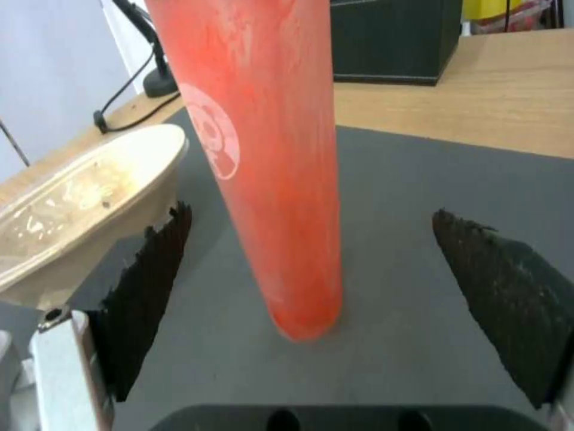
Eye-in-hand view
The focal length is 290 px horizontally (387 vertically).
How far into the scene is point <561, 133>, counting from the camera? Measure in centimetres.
29.7
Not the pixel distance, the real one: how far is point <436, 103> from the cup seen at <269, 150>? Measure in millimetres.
342
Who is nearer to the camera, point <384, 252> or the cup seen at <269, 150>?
cup seen at <269, 150>
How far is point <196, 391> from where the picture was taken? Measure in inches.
8.4
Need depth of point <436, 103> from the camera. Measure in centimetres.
38.6
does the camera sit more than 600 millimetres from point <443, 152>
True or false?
False.
